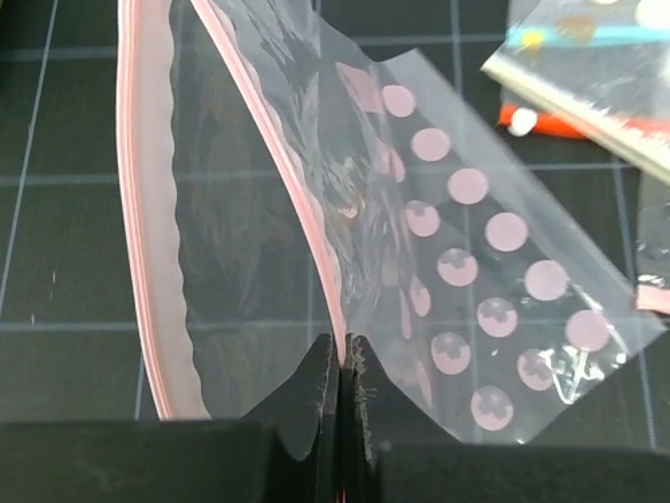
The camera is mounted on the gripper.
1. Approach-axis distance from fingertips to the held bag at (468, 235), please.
6.6 in
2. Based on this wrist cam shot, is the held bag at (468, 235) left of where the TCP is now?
no
